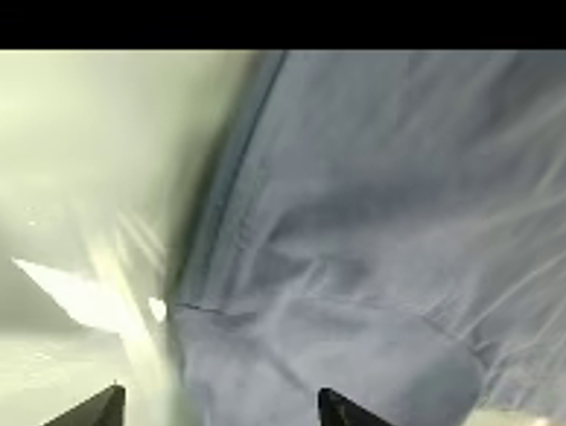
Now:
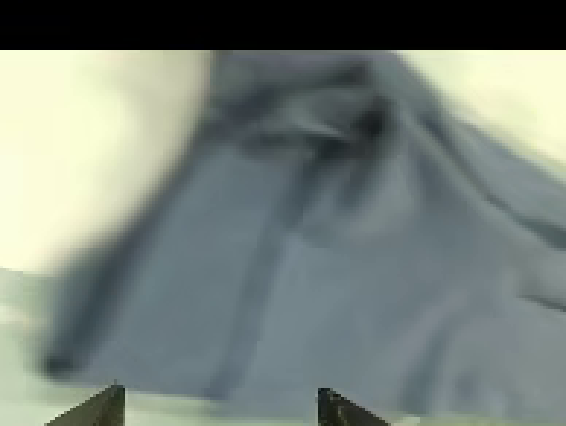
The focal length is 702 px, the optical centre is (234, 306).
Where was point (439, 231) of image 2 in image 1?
out of view
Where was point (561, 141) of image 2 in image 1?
out of view
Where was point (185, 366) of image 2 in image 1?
out of view
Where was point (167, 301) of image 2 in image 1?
out of view
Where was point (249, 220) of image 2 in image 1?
out of view
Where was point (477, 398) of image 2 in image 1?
out of view
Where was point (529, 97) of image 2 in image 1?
out of view
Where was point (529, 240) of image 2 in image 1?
out of view
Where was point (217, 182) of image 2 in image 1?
out of view
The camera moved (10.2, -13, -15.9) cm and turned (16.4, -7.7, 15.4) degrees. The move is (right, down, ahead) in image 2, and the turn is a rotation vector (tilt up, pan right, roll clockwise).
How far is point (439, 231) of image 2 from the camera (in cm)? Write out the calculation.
Same point in image 1: out of view, so can't triangulate
Depth by eye ≈ 39.1 cm
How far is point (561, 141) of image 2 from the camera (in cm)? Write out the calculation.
Same point in image 1: out of view, so can't triangulate
Depth by eye ≈ 43.3 cm
